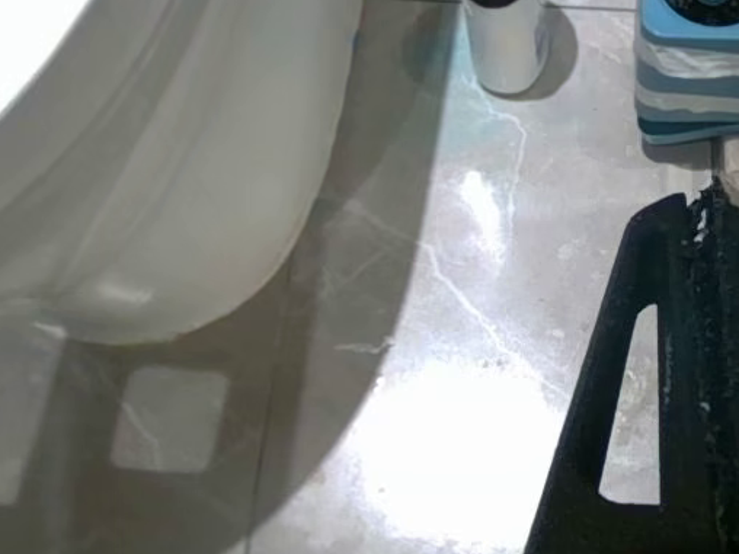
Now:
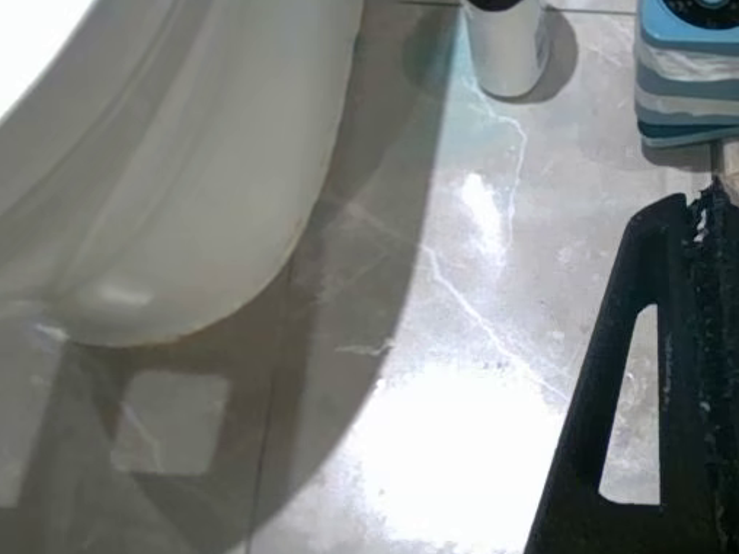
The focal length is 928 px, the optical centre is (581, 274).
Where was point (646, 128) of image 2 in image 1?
[646, 125]
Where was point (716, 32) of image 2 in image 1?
[716, 29]
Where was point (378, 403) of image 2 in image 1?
[378, 401]
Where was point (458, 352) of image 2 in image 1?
[458, 350]
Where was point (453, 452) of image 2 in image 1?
[453, 450]
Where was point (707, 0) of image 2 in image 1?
out of view
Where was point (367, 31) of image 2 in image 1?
[366, 28]
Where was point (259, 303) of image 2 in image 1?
[259, 300]
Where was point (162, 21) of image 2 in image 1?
[160, 18]
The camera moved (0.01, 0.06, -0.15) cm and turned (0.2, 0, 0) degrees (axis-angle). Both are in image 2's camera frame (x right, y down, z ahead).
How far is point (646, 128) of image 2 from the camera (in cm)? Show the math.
In image 1: (646, 125)
Lens distortion: small
With the camera's turn undone = (646, 125) rotated by (-0.2, 0, 0) degrees = (646, 128)
Disparity in x = 646 - 646 = 0 px, too small to triangulate
Estimated depth: about 71.6 cm
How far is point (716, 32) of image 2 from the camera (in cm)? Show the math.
In image 1: (716, 29)
Lens distortion: small
With the camera's turn undone = (716, 29) rotated by (-0.2, 0, 0) degrees = (716, 32)
Disparity in x = 716 - 716 = 0 px, too small to triangulate
Estimated depth: about 60.4 cm
